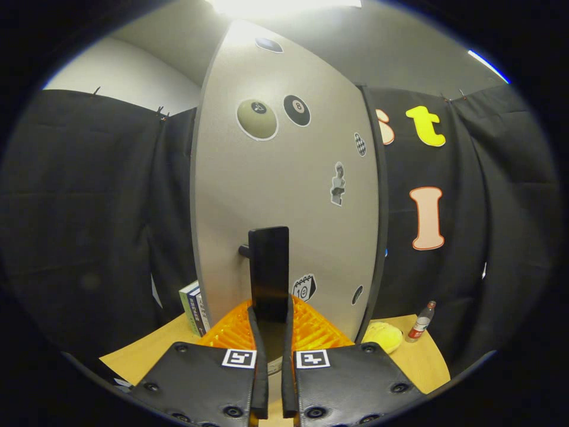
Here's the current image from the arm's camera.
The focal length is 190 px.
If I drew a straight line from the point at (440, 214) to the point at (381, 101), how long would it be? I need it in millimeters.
621 mm.
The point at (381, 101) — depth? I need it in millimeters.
663 mm.
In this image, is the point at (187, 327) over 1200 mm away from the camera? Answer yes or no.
No.
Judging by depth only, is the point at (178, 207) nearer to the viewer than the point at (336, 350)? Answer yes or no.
No.
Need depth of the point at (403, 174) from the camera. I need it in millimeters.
653 mm.
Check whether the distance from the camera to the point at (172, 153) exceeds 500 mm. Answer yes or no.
Yes.
